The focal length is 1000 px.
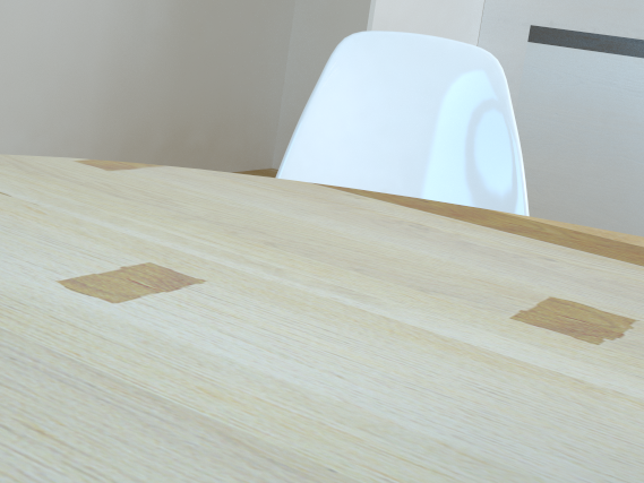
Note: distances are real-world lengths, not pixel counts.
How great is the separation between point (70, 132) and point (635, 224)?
2686 millimetres

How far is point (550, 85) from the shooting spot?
233 cm

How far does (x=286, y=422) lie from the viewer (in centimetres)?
47

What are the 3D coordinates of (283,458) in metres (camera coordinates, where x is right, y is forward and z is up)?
(-0.02, 0.44, -0.09)

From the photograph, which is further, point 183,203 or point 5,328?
point 183,203

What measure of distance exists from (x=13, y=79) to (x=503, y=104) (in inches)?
112

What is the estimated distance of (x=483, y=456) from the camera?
47cm

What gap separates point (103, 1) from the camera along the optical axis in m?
4.21

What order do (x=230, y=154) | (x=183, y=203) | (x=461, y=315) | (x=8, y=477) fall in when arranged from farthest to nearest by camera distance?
(x=230, y=154), (x=183, y=203), (x=461, y=315), (x=8, y=477)

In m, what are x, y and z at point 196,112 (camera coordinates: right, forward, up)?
(-0.63, 4.95, 0.64)

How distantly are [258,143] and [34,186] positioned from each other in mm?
4630

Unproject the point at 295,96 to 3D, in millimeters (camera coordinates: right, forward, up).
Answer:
(-144, 5526, 805)

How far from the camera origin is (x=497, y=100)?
1540 mm

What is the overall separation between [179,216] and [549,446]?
439 millimetres

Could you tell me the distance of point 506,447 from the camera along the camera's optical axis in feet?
1.59

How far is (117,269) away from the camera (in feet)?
2.19

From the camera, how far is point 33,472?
389 millimetres

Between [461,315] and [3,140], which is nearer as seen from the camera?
[461,315]

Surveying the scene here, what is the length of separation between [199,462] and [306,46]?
203 inches

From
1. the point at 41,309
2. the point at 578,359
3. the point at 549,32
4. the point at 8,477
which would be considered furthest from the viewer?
the point at 549,32

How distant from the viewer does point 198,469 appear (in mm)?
413

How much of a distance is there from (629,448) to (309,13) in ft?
16.7

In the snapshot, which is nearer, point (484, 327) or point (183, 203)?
point (484, 327)
